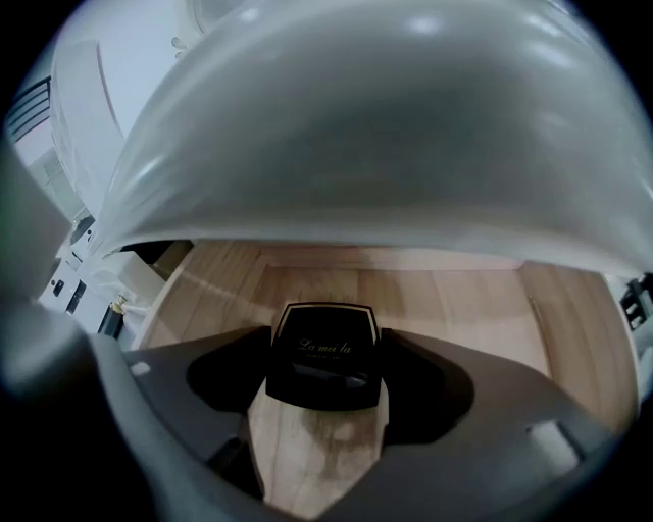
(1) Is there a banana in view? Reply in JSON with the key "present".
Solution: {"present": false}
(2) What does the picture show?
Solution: A gripper with black fingertips is at a small black case with gold lettering, above a light wooden surface, with a large, glossy, pale curved shape across the top of the view.
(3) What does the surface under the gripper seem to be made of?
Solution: Light-coloured wood
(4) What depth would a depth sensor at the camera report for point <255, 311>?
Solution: 14.3 centimetres
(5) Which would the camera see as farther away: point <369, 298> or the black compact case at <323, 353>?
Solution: point <369, 298>
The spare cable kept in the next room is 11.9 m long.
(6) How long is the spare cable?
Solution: The spare cable is 11.9 m long.
